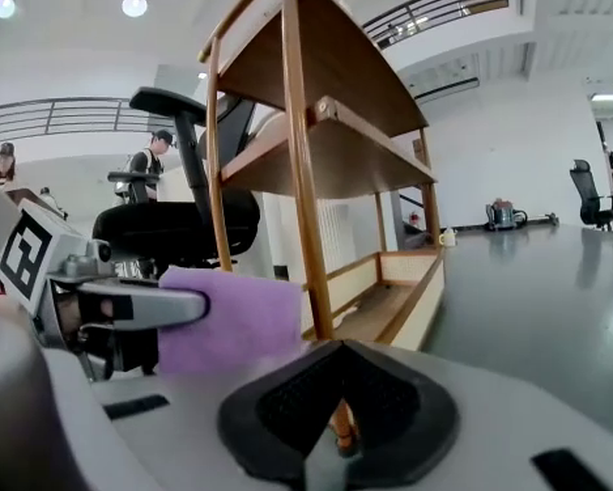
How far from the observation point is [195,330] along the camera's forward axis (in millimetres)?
141

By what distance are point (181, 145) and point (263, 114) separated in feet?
1.017

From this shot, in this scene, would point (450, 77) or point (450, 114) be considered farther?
point (450, 114)

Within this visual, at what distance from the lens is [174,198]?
0.794 metres

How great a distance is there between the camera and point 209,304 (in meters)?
0.154

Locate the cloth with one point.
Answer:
[238, 316]

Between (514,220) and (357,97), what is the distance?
2981mm

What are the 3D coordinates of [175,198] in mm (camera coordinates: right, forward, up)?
(-567, 792, 197)

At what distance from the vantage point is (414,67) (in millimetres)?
1706

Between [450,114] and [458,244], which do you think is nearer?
[458,244]

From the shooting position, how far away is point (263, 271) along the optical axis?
46.81 inches

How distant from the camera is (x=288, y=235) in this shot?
0.723 metres

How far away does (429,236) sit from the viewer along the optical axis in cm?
189.8

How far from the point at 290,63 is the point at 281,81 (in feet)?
0.780

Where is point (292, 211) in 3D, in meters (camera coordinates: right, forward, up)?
(-0.051, 0.683, 0.117)

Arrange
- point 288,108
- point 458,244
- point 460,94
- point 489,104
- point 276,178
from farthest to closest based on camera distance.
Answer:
1. point 460,94
2. point 489,104
3. point 458,244
4. point 276,178
5. point 288,108

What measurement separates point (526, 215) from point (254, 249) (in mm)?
3349

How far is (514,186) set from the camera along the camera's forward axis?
186.2cm
